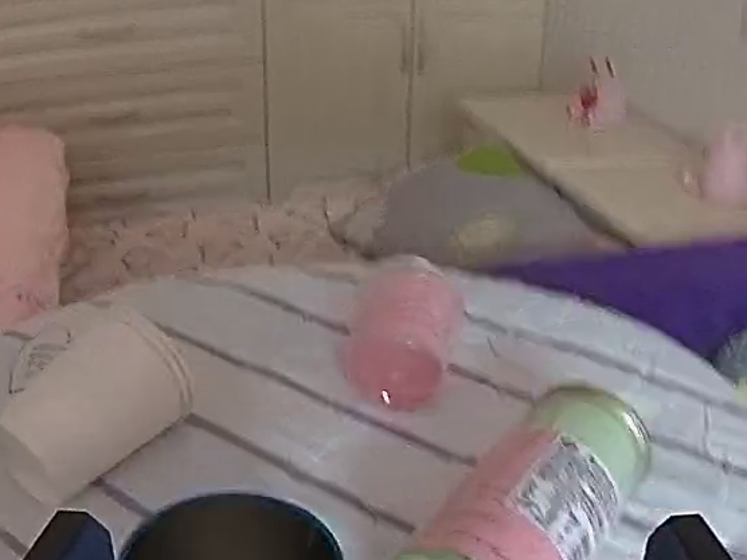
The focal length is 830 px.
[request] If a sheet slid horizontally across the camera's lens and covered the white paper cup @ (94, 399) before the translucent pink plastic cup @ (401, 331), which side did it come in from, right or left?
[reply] Left
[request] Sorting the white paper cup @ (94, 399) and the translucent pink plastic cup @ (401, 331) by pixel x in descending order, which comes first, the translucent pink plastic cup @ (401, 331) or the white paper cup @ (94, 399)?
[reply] The translucent pink plastic cup
